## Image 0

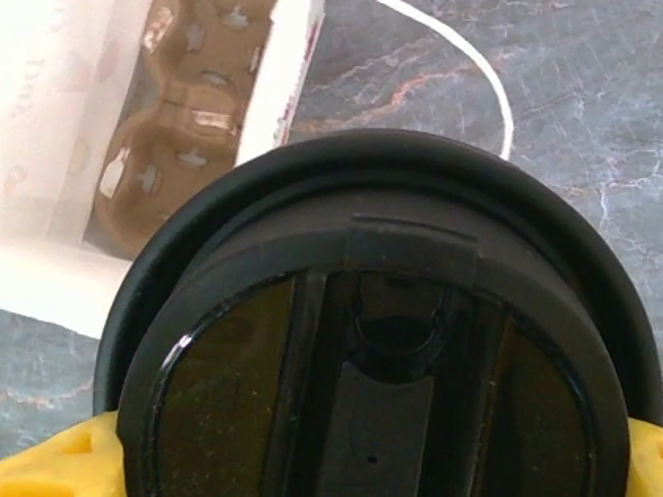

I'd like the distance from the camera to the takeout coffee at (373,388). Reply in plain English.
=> The estimated depth of the takeout coffee at (373,388) from the camera is 3.3 inches.
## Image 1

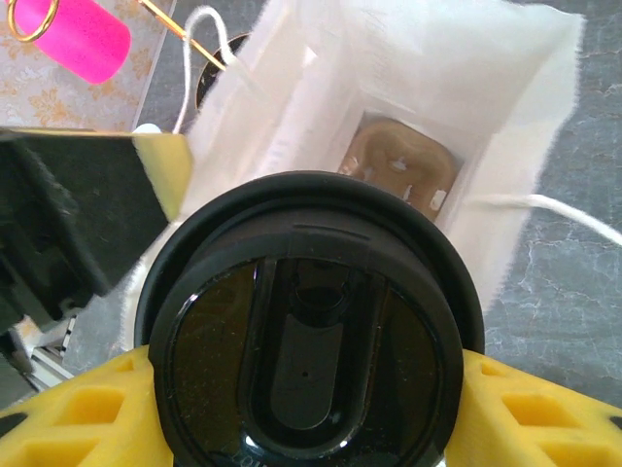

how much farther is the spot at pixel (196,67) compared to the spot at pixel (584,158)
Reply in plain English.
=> With the spot at pixel (584,158) set to zero depth, the spot at pixel (196,67) sits at 8.8 inches.
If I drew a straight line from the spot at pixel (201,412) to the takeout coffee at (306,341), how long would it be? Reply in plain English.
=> distance from the spot at pixel (201,412) to the takeout coffee at (306,341) is roughly 1.1 inches
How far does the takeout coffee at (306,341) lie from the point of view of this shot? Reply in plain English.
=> The estimated depth of the takeout coffee at (306,341) from the camera is 3.2 inches.
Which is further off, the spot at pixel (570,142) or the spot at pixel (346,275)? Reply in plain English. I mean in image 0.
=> When the spot at pixel (570,142) and the spot at pixel (346,275) are compared by camera distance, the farther is the spot at pixel (570,142).
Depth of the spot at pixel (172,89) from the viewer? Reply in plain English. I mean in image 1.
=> The spot at pixel (172,89) has a depth from the camera of 23.8 inches.
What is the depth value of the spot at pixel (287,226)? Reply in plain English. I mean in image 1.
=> In camera coordinates, the spot at pixel (287,226) has a depth of 3.2 inches.
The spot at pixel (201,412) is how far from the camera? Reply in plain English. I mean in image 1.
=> From the lens, the spot at pixel (201,412) is about 3.3 inches away.
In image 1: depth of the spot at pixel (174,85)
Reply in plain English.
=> The camera sees the spot at pixel (174,85) at a depth of 23.8 inches.
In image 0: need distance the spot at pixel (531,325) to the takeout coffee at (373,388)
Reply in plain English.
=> The estimated distance from the takeout coffee at (373,388) to the spot at pixel (531,325) is 0.9 inches.
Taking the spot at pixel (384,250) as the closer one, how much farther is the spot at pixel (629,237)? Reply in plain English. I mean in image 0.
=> Relative to the camera, the spot at pixel (629,237) is deeper than the spot at pixel (384,250) by 11.6 inches.
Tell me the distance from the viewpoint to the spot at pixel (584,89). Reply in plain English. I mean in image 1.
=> The camera is separated from the spot at pixel (584,89) by 14.7 inches.
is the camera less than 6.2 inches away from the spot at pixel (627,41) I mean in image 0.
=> Nope.
